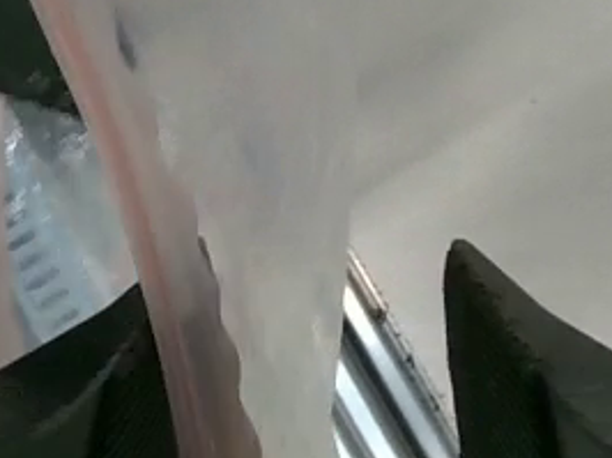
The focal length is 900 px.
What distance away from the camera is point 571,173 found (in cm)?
39.3

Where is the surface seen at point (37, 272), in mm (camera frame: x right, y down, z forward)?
(-134, 20, 445)

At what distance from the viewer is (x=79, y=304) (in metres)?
0.438

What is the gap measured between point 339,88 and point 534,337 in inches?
12.32

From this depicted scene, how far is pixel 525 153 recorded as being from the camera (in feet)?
1.303

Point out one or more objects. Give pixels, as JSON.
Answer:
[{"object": "zipper", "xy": [100, 86]}]

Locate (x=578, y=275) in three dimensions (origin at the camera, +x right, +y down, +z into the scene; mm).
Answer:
(120, 19, 395)

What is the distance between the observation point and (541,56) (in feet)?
1.288

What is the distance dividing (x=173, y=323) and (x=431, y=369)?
310mm

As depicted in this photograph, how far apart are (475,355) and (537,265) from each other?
30.7 cm

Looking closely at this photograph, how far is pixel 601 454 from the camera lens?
7.4 cm

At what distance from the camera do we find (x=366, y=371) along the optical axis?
1.373 feet

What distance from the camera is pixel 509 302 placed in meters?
0.123

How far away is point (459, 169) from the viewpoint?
405 millimetres
